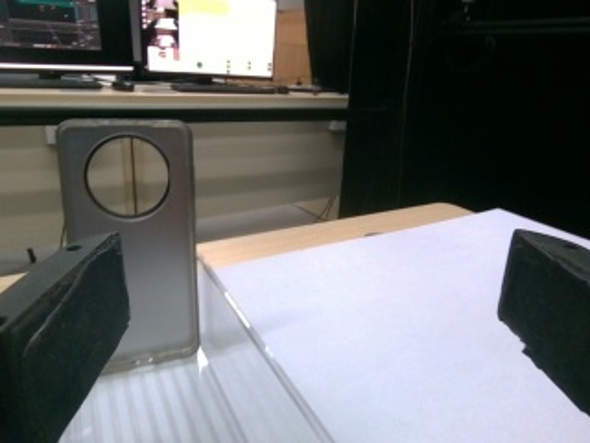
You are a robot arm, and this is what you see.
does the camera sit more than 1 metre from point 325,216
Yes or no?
Yes.

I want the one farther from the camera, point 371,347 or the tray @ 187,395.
Point 371,347.

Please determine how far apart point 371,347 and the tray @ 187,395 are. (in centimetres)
14.7 centimetres.

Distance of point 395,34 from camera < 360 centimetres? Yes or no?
Yes.

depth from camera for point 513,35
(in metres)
1.308 metres.

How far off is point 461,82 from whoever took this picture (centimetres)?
151.2 centimetres.

